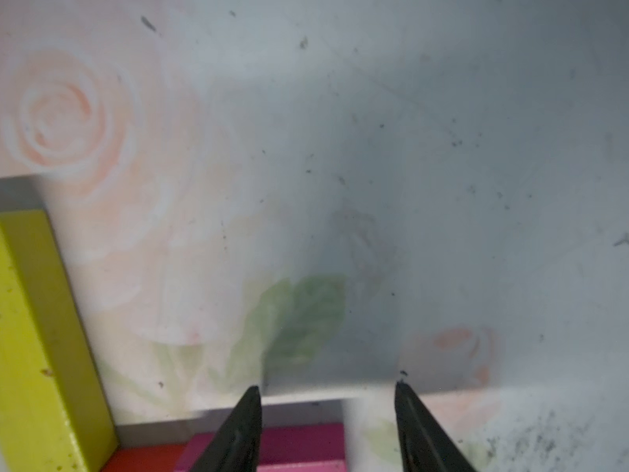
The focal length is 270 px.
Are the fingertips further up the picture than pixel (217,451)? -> Yes.
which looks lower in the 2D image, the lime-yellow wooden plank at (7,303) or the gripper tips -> In the 2D image, the gripper tips appear lower than the lime-yellow wooden plank at (7,303).
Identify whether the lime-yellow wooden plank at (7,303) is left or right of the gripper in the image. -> The answer is left.
